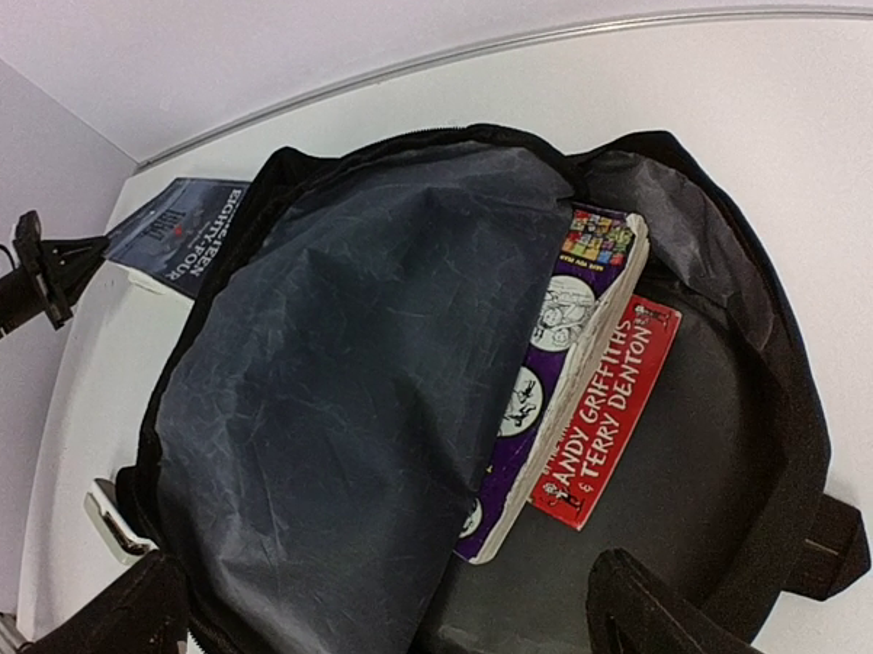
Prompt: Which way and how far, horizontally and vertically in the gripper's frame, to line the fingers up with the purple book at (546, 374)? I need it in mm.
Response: Right by 73 millimetres / down by 40 millimetres.

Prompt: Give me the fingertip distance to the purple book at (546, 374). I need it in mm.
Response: Approx. 168 millimetres.

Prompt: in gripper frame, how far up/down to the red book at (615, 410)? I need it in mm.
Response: Down by 58 millimetres.

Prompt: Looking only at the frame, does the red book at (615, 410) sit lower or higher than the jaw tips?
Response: Higher.

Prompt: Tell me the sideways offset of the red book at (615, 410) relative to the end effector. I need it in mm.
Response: Right by 112 millimetres.

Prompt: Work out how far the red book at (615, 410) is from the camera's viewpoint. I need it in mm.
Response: Approx. 244 millimetres.

